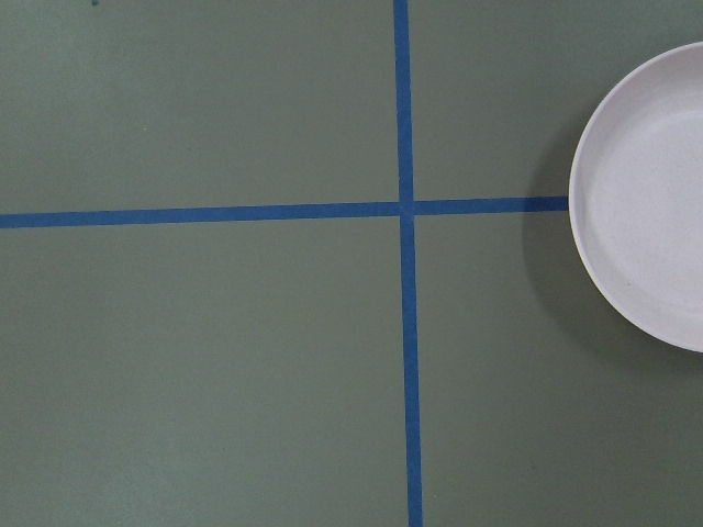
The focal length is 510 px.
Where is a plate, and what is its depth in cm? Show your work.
Pixel: (635, 183)
Endpoints: (635, 69), (635, 324)
Size in pixels = 324 - 69 = 255 px
Physical size ≈ 16.7 cm
Depth = focal length * physical size / size in pixels = 510 * 16.7 / 255 = 33.4 cm
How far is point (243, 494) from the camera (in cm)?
36.5
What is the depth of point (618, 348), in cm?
36.0
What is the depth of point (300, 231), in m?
0.365
